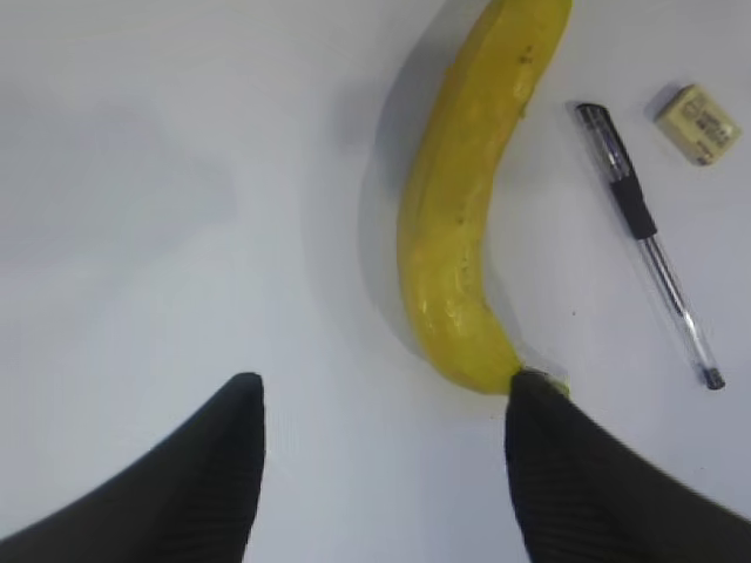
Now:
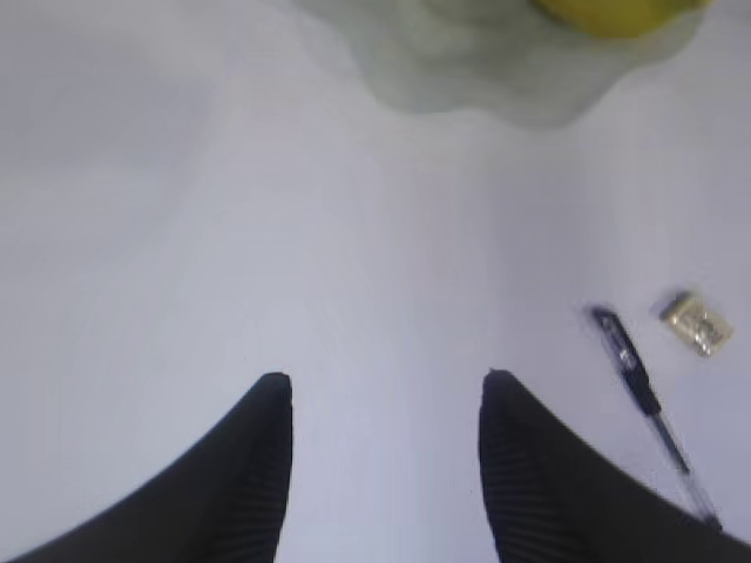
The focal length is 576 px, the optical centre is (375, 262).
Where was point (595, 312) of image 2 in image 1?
[581, 105]
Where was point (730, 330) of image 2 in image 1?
[737, 130]
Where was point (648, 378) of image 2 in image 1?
[641, 193]
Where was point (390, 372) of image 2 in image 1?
[328, 178]
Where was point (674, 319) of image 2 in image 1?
[673, 115]
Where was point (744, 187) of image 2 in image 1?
out of view
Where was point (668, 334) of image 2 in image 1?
[664, 141]
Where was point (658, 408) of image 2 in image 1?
[653, 230]
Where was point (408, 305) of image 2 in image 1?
[353, 90]
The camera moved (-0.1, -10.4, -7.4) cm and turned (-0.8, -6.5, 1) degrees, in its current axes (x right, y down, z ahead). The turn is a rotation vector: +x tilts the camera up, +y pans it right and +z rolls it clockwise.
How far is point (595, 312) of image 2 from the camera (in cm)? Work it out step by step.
In image 1: (581, 105)
Lens distortion: small
With the camera's turn undone = (581, 105) rotated by (0.8, 6.5, -1) degrees = (656, 84)
Parallax in y = 84 − 312 = -228 px
Pixels from centre = 84 − 262 = -178 px
Depth = (focal length × move down − pixels from centre × move ahead) / parallax = (576 × (-10.4) − (-178) × (-7.4)) / (-228) = (-5990.4 − 1317.2) / (-228) = -7307.6 / (-228) = 32.1 cm
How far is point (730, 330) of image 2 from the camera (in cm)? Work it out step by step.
In image 1: (737, 130)
Lens distortion: small
With the camera's turn undone = (737, 130) rotated by (0.8, 6.5, -1) degrees = (834, 103)
Parallax in y = 103 − 330 = -227 px
Pixels from centre = 103 − 262 = -159 px
Depth = (focal length × move down − pixels from centre × move ahead) / parallax = (576 × (-10.4) − (-159) × (-7.4)) / (-227) = (-5990.4 − 1176.6) / (-227) = -7167 / (-227) = 31.6 cm
